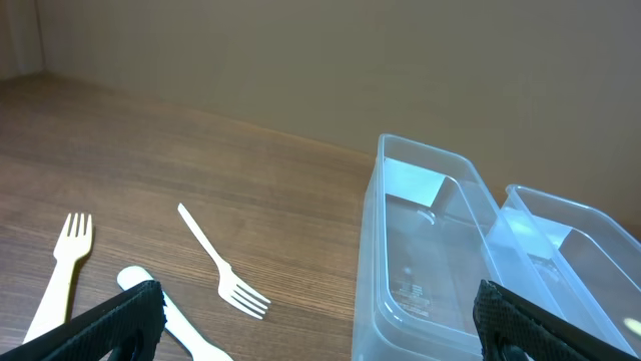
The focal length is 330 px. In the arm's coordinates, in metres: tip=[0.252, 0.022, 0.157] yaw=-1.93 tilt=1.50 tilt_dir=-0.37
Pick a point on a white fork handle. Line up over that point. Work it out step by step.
White fork handle: pixel (50, 317)
Where the gripper would land: below the image
Offset right in the image ≈ -0.156 m
Offset up in the image ≈ 0.082 m
Image right, in the arm's axes = (cos(yaw), sin(yaw)) = (cos(-1.93), sin(-1.93)) = (-0.352, -0.936)
Image up, in the arm's axes = (-sin(yaw), cos(yaw)) = (0.936, -0.352)
Move = offset right × image right + offset up × image up = -0.156 × (-0.352, -0.936) + 0.082 × (0.936, -0.352) = (0.132, 0.117) m
Target = tip + move = (0.252, 0.022) + (0.132, 0.117) = (0.384, 0.139) m
Distance to move = √(0.132² + 0.117²) = 0.176 m
Lined up already (within 0.02 m)? 0.176 ≥ 0.02, so no
